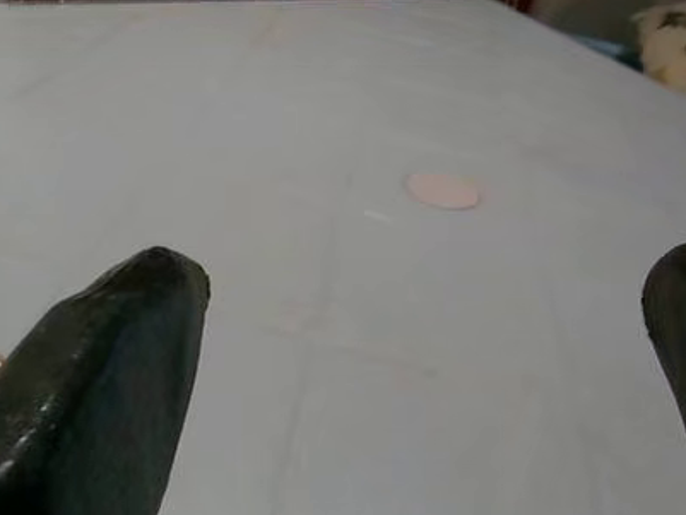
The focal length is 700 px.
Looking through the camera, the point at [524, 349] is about 30.8 cm away.
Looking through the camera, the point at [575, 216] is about 42.0 cm away.
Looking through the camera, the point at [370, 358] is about 28.9 cm away.
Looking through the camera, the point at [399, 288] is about 33.2 cm away.
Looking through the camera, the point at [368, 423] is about 26.0 cm away.
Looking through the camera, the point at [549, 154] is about 49.1 cm away.
